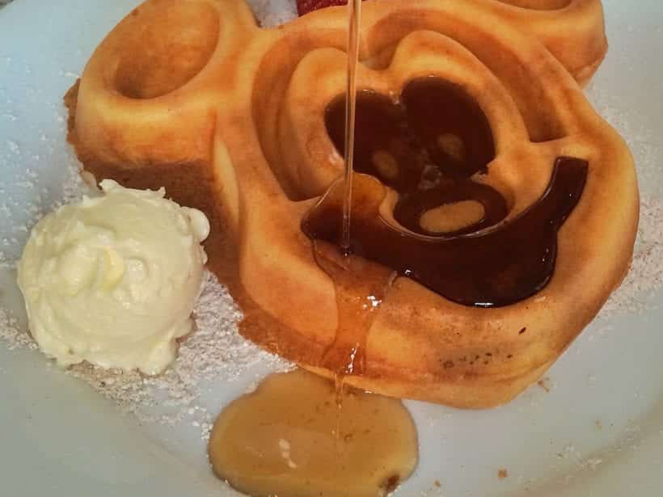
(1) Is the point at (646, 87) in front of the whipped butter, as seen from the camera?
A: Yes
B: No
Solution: B: No
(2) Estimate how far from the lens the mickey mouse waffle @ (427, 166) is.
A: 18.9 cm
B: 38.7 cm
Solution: B: 38.7 cm
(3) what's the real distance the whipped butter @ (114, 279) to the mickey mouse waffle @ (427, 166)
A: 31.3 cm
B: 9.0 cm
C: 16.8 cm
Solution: B: 9.0 cm
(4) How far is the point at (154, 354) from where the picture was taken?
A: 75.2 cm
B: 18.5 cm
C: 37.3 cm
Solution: C: 37.3 cm
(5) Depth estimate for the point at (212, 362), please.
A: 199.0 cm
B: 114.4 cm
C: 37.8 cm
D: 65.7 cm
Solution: C: 37.8 cm
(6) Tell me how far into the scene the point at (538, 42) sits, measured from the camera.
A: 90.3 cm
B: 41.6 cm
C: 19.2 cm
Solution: B: 41.6 cm
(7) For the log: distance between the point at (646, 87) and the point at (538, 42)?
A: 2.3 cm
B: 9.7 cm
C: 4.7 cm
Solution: C: 4.7 cm
